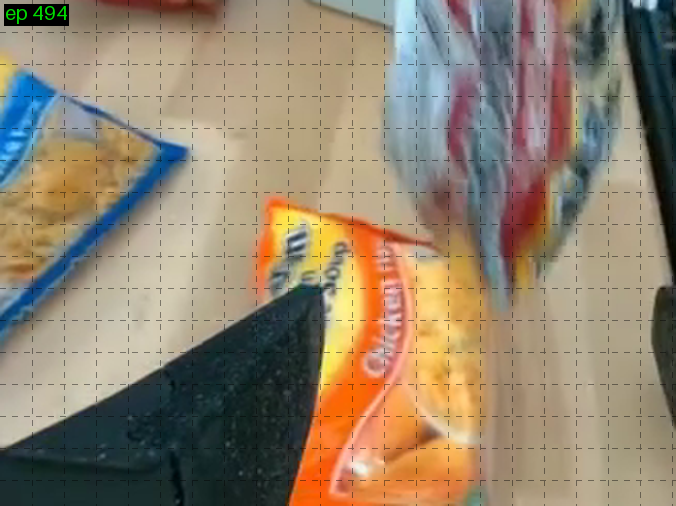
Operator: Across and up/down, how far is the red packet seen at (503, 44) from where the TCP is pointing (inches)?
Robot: right by 0.2 inches; up by 1.5 inches
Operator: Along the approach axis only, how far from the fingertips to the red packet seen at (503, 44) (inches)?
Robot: 1.7 inches
